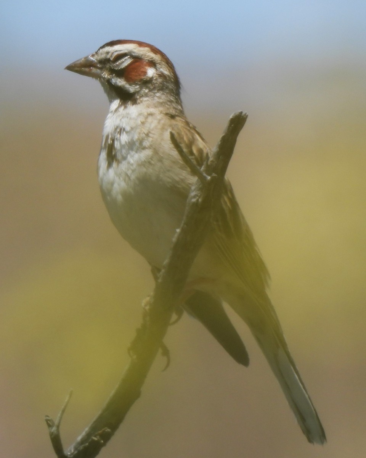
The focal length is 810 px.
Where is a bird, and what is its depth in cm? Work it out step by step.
Position in the image: (161, 207)
Opposite edges: (98, 50), (318, 443)
Size in the image = sqrt((318 - 98)**2 + (443 - 50)**2) = 450 px
Real size ~ 15.3 cm
Depth = focal length * real size / size in the image = 810 * 15.3 / 450 = 27.5 cm
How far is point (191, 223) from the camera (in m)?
0.222
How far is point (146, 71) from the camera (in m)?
0.298
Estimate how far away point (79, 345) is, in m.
0.307
